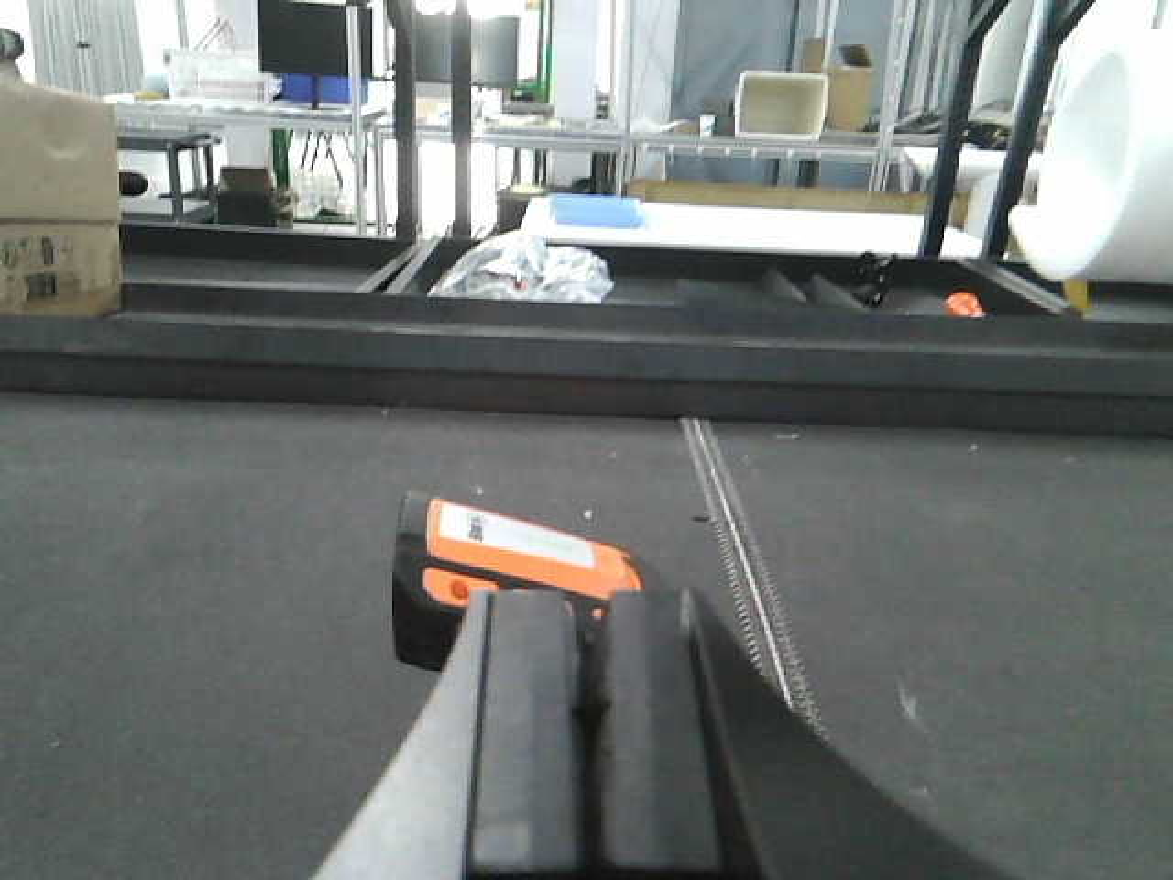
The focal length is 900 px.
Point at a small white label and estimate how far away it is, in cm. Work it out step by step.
Position in the image: (462, 523)
Opposite edges: (441, 519), (591, 550)
Span in pixels = √((591 - 441)² + (550 - 519)²) = 153 px
Actual span ≈ 5.6 cm
Distance = focal length · actual span / span in pixels = 900 · 5.6 / 153 = 32.9 cm
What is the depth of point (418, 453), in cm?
79.7
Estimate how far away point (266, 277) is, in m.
1.704
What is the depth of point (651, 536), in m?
0.678
